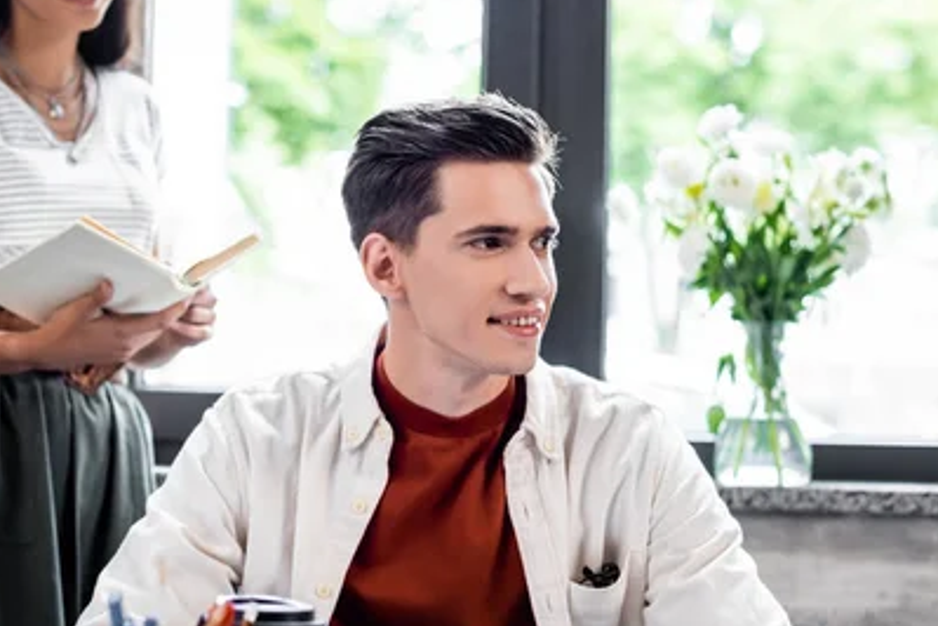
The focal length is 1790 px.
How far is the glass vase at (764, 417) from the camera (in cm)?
276.0
